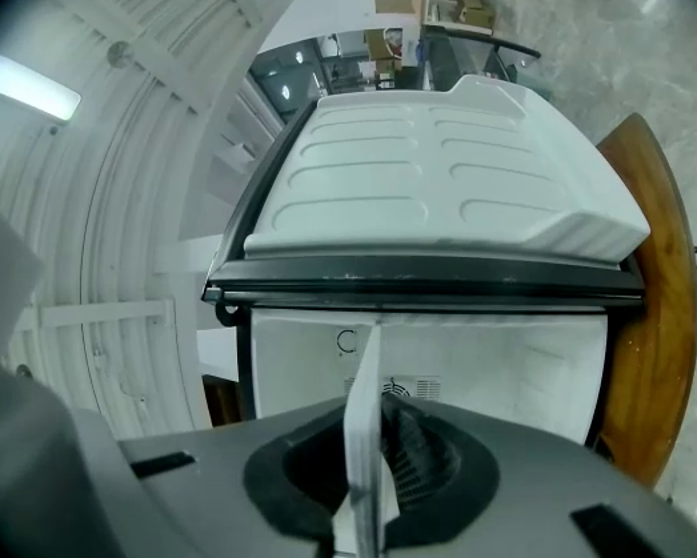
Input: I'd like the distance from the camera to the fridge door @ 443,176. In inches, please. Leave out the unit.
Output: 7.3
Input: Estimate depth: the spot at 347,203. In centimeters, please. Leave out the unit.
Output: 18.7
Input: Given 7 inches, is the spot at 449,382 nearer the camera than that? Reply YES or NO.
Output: NO.
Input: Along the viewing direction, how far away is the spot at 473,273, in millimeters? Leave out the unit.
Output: 134
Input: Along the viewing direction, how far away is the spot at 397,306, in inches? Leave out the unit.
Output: 6.6
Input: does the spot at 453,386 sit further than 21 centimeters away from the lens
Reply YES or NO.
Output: YES.
